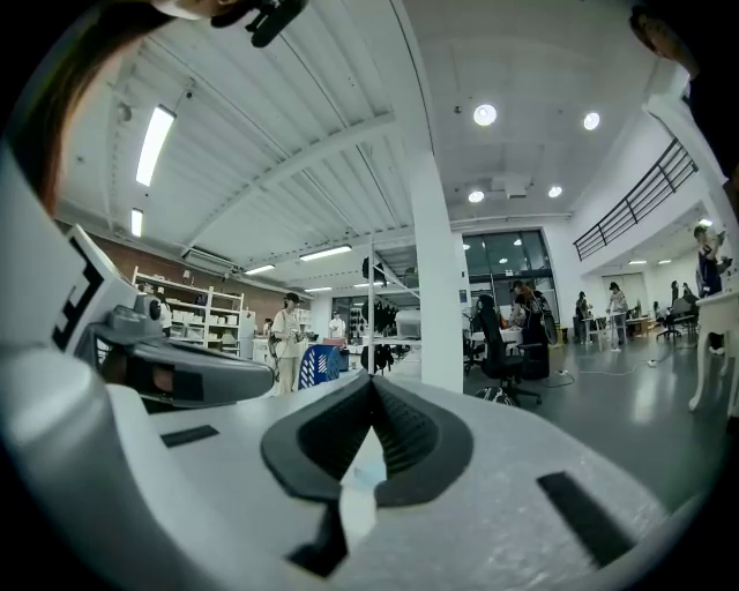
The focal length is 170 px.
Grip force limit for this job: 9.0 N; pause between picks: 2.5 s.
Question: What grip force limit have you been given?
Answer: 9.0 N

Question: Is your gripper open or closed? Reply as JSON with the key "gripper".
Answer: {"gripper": "closed"}

Question: Work out which of the spot at (505,199) and the spot seen at (314,365) is closer to the camera.
Answer: The spot seen at (314,365)

Question: How far off is the spot at (352,286) from the spot seen at (314,365), in cm? Roughly is fine.
Answer: About 521 cm

Question: What's the depth of the spot at (352,286) in this frame, in cm? Roughly is fine.
Answer: About 570 cm

Question: How far is the spot at (404,306) away from the spot at (437,267), in cm? Roughly is fine.
Answer: About 124 cm

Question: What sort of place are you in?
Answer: I'm in a large indoor workspace with white walls, shelving and several people.

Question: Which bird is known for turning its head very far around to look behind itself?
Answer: Owls are known for turning their heads very far around.

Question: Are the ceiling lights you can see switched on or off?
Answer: Switched on

